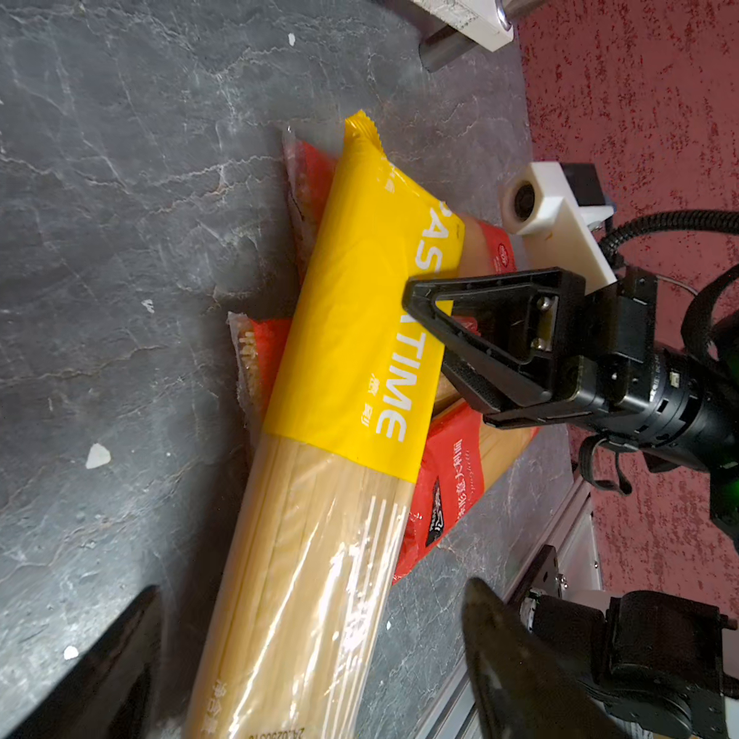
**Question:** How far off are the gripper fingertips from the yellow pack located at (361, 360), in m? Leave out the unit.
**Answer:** 0.113

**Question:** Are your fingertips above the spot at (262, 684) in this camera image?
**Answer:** yes

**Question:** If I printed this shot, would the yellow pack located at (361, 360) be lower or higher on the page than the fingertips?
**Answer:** higher

